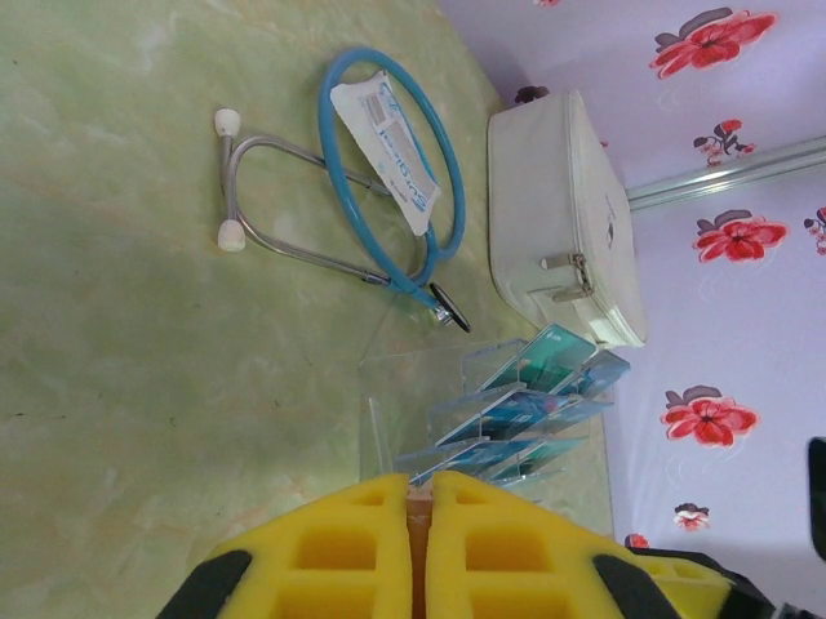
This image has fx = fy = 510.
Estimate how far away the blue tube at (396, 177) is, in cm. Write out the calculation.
Real size ≈ 15.0 cm
Endpoints: (342, 54), (435, 263)
Size in the image = sqrt((435 - 342)^2 + (263 - 54)^2) = 229 px
Distance = focal length * real size / size in the image = 510 * 15.0 / 229 = 33.4 cm
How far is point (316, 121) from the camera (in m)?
0.30
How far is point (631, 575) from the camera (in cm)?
6.0
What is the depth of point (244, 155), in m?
0.25
